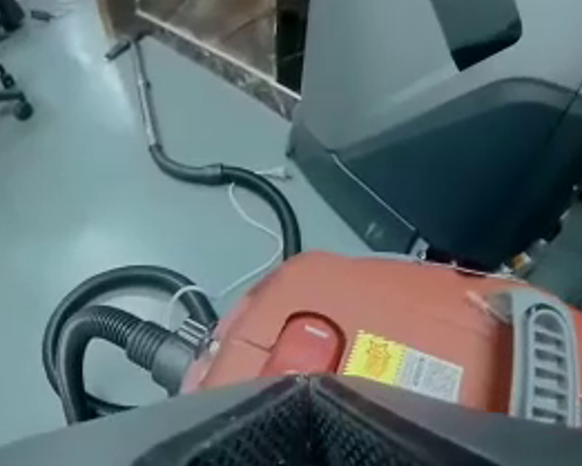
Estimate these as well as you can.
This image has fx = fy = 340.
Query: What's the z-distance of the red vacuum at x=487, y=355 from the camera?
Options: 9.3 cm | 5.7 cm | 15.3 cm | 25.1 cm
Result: 15.3 cm
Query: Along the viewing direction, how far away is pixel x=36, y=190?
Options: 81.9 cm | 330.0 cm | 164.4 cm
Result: 81.9 cm
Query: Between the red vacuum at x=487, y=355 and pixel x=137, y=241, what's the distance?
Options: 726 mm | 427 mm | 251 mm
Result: 726 mm
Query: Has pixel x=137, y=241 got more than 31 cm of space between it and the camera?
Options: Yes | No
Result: Yes
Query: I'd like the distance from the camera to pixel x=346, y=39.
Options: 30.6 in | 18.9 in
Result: 18.9 in
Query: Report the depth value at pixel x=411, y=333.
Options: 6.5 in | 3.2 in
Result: 6.5 in
